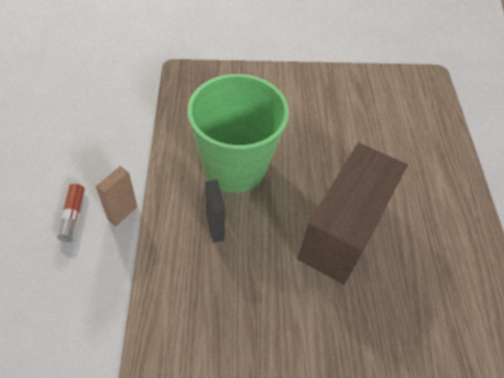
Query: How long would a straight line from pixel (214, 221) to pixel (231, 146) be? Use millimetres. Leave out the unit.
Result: 58
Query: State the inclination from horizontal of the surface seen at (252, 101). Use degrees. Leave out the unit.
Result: 81
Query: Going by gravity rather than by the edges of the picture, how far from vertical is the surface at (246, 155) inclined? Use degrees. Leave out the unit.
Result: 9
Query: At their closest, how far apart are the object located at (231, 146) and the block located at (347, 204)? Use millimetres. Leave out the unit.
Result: 52
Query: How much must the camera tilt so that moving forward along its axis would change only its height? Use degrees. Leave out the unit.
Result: 34
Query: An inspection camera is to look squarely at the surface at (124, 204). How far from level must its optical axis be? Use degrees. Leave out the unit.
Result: 0
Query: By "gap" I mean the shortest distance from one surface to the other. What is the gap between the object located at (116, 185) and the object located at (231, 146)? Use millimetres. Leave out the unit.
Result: 58
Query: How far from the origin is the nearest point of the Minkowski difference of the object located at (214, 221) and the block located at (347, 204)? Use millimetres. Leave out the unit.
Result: 60
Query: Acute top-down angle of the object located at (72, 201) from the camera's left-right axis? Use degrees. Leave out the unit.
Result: 90
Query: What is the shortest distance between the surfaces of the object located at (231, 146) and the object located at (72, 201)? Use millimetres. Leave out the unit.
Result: 104
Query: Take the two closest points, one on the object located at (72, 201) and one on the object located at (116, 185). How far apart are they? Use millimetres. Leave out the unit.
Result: 23
